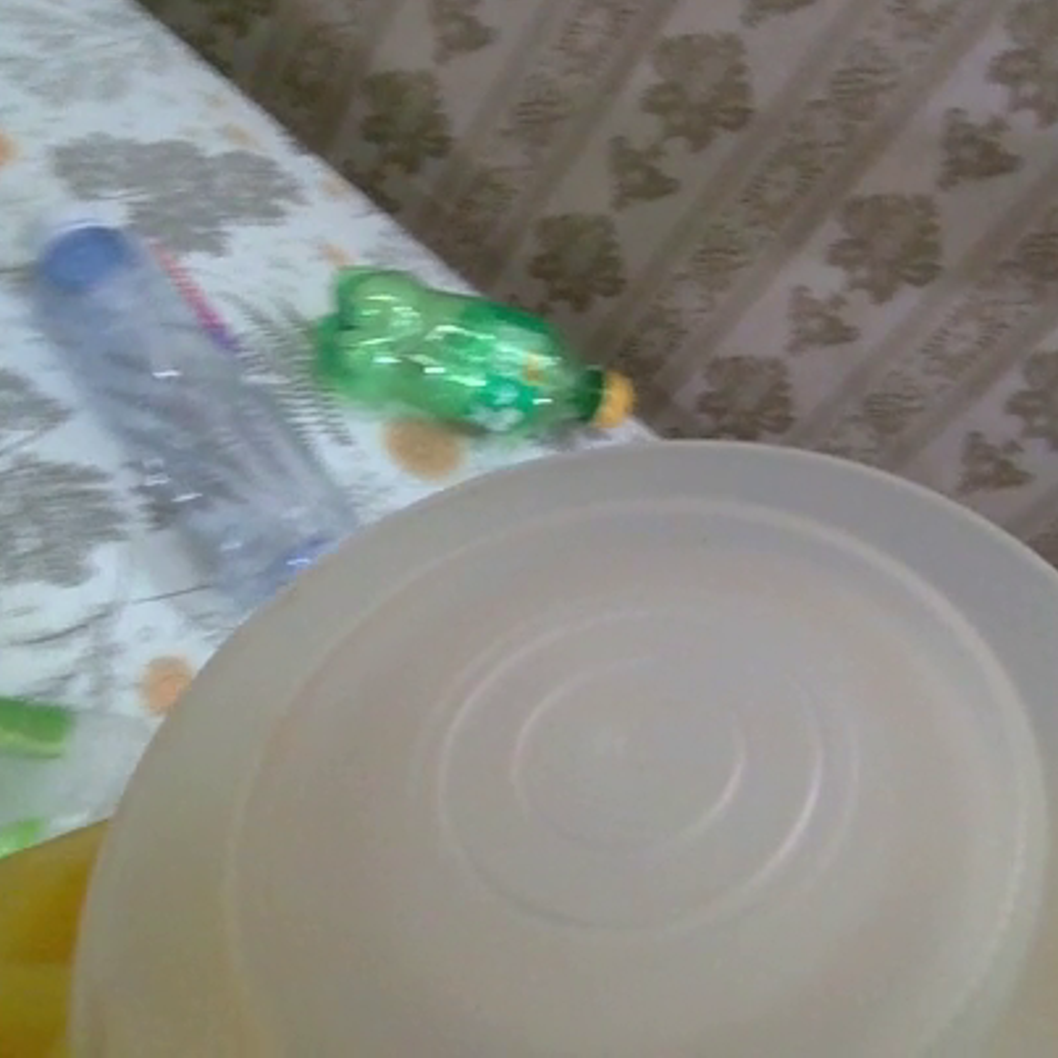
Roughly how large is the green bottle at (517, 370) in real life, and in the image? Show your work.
True size ≈ 16.0 cm
Opposite edges: (322, 322), (630, 399)
Size in pixels = √((630 − 322)² + (399 − 322)²) = 317 px
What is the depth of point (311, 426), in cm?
45.8
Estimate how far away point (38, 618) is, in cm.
33.3
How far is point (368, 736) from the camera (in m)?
0.069
